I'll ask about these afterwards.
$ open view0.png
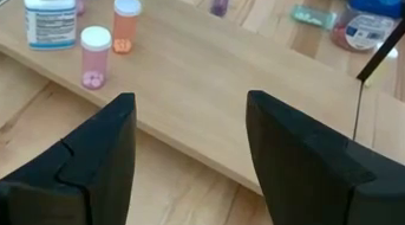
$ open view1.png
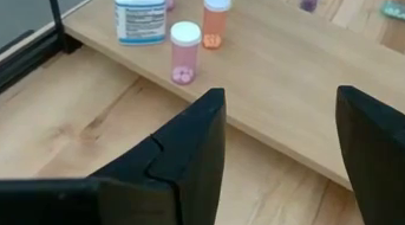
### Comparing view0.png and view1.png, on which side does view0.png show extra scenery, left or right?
right

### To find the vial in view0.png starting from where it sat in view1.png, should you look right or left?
left

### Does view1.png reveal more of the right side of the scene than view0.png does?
no

